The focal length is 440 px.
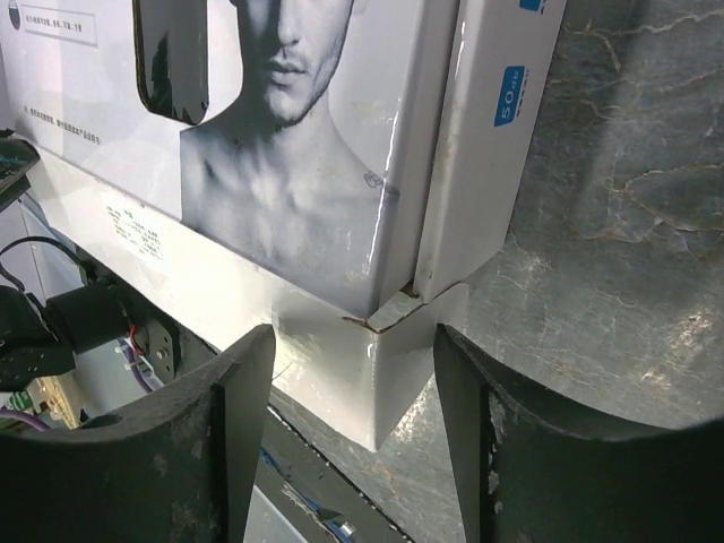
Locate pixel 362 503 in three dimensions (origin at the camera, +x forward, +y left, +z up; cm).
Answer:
(31.1, -0.2, -16.3)

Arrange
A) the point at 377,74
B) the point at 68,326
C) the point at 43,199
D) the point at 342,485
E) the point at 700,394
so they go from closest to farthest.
the point at 377,74
the point at 700,394
the point at 43,199
the point at 342,485
the point at 68,326

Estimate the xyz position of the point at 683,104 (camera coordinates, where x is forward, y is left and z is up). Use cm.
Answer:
(12.5, -9.3, 4.8)

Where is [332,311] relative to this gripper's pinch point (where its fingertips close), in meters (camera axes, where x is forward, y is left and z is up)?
(-0.026, 0.006, 0.010)

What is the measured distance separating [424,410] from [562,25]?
18.5 cm

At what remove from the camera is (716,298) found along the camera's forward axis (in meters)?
0.136

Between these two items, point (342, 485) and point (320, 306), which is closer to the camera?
point (320, 306)

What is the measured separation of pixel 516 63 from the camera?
119 millimetres

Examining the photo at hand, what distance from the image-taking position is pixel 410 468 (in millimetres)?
265

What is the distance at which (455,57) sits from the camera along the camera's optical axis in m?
0.098

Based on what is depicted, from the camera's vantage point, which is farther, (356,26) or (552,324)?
(552,324)

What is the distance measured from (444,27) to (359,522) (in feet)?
1.076

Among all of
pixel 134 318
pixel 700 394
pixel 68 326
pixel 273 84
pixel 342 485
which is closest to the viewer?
pixel 273 84

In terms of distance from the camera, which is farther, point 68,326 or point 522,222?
point 68,326

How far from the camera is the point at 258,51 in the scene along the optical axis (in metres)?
0.116

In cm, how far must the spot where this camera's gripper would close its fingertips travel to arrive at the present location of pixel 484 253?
5.4

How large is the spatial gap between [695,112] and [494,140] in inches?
2.25

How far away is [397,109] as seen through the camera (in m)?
0.095

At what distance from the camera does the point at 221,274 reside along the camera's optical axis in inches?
6.12

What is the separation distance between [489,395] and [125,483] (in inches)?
2.55

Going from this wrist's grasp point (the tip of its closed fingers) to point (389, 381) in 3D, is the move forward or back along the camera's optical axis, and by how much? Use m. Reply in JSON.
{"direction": "back", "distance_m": 0.018}

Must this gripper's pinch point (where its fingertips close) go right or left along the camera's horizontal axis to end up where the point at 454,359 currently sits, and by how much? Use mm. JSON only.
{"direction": "right", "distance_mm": 27}

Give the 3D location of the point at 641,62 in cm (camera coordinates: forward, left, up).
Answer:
(12.8, -8.2, 6.1)

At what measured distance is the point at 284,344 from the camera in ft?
0.477

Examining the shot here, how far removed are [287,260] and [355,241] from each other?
2.7 centimetres

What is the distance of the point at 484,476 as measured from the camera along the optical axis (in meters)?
0.090

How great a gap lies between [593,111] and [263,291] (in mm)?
120
